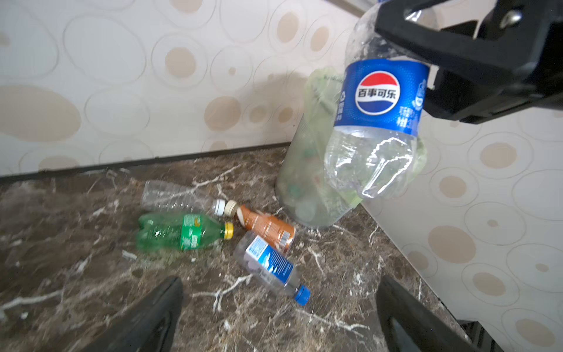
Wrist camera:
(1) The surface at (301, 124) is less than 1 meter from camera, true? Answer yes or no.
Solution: Yes
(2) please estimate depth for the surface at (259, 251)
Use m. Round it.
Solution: 0.37 meters
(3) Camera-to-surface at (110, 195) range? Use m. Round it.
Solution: 0.39 meters
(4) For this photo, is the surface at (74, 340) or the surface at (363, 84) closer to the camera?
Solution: The surface at (363, 84)
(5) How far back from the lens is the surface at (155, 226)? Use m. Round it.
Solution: 0.33 meters
